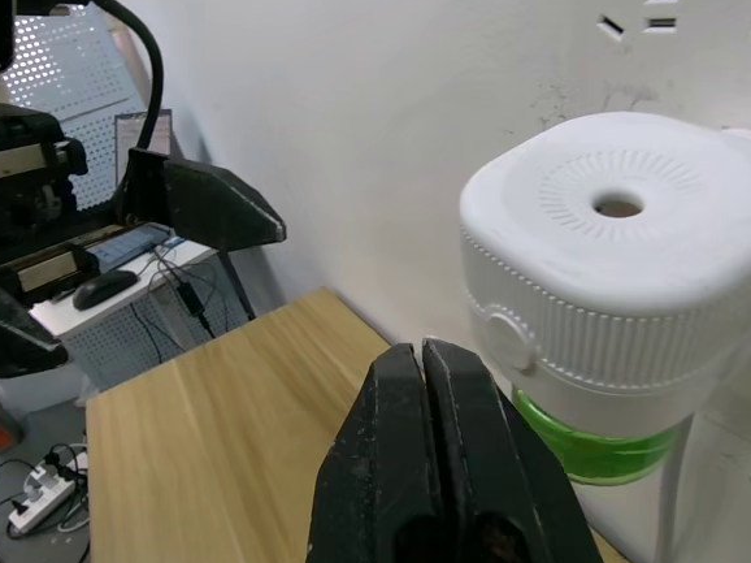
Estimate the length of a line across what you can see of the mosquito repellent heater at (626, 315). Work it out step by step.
True size: about 8.9 cm
Edges: (626, 113), (626, 481)
Size in the image = 481 - 113 = 368 px
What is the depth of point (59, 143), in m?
0.164
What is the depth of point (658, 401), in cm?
9.7
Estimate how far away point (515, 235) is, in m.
0.097
